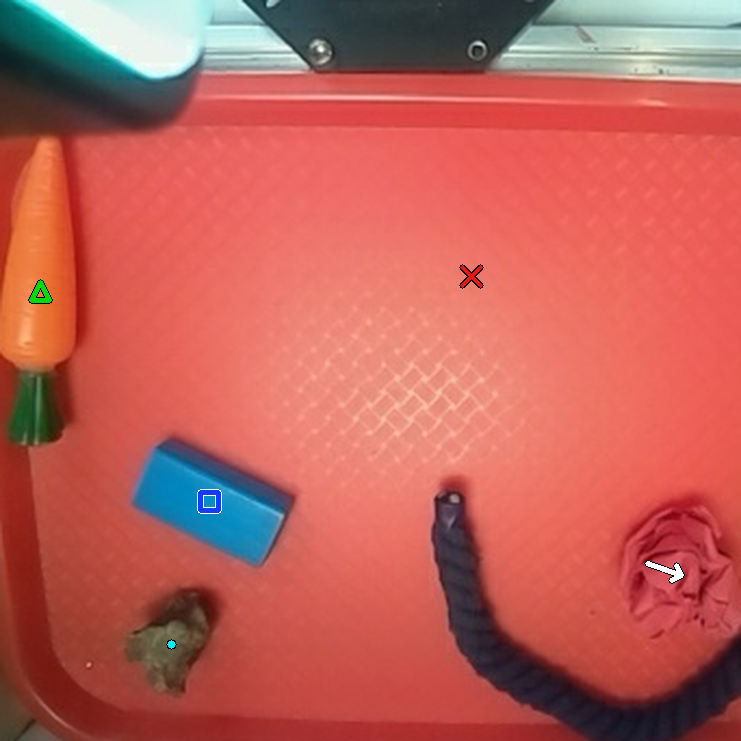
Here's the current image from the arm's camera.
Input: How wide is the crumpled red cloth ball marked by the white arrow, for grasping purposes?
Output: 0.047 m
